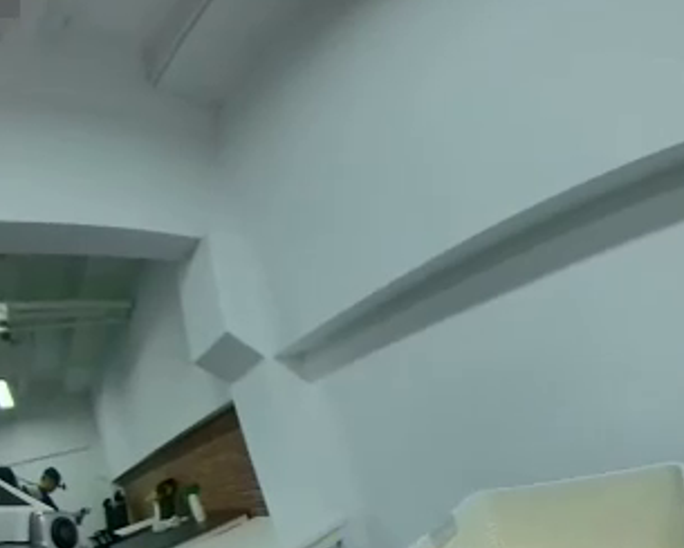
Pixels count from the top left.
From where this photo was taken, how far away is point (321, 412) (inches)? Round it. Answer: 57 in
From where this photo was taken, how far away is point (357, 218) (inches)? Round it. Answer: 49 in
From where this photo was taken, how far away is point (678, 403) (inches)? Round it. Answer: 22 in
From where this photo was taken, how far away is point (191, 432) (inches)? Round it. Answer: 89 in
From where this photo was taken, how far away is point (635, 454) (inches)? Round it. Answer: 24 in
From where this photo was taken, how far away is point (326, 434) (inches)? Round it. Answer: 56 in
